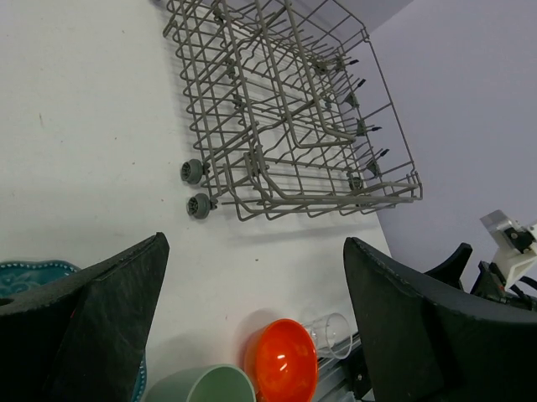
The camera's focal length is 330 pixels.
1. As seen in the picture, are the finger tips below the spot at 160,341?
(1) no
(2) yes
1
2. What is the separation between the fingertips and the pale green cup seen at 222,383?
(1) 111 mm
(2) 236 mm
2
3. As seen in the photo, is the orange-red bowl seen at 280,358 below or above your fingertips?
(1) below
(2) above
1
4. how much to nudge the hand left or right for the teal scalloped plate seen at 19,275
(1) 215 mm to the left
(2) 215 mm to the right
1
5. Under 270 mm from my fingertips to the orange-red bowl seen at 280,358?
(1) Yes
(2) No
2
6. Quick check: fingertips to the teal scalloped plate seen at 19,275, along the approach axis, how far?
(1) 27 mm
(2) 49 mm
2
